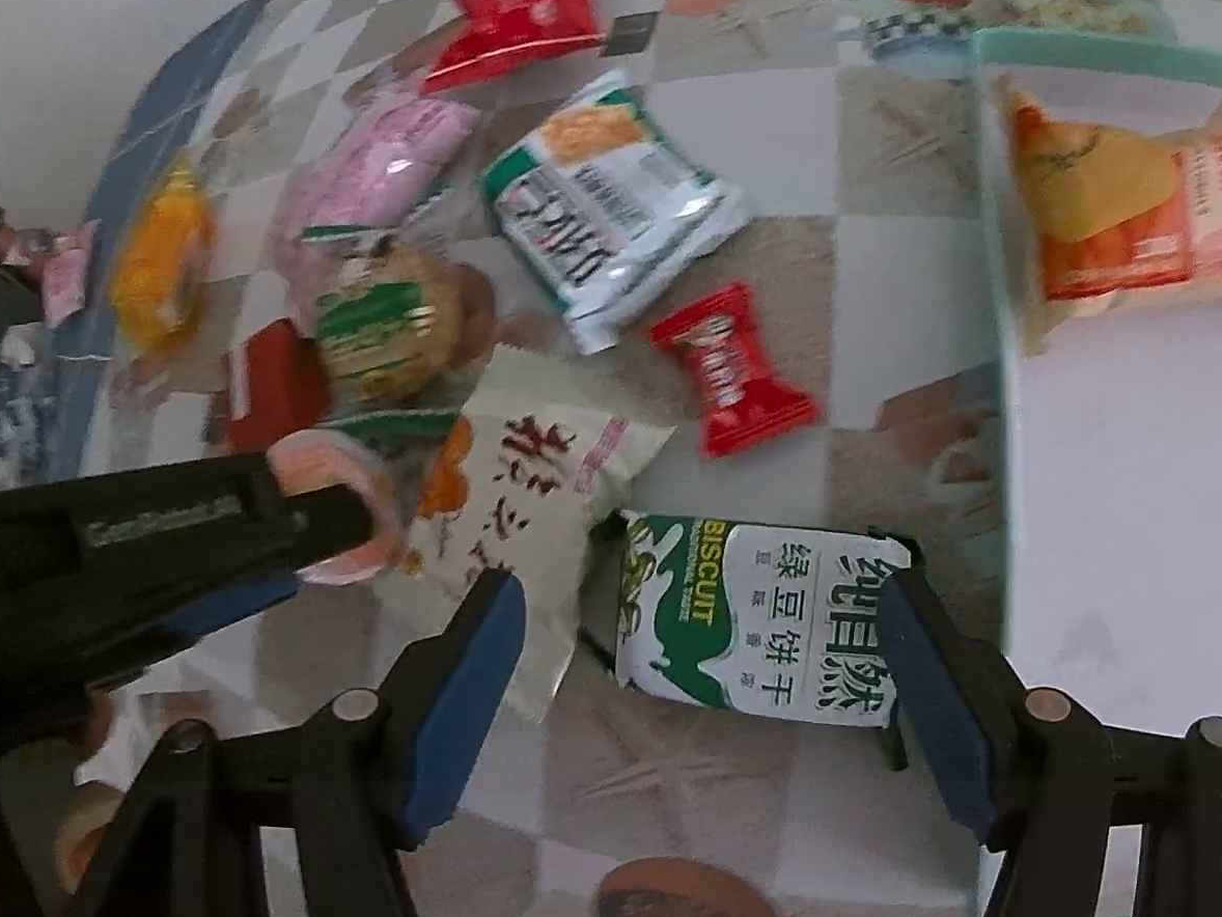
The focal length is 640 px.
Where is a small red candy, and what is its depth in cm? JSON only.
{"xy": [730, 368], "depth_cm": 15.3}
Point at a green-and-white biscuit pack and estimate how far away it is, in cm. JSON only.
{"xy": [761, 628], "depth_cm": 12.6}
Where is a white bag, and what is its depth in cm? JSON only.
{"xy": [528, 498], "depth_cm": 15.3}
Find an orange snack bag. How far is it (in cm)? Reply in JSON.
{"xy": [1150, 207], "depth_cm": 11.1}
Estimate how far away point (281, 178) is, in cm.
26.3
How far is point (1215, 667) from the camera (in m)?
0.11
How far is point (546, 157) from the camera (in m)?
0.17
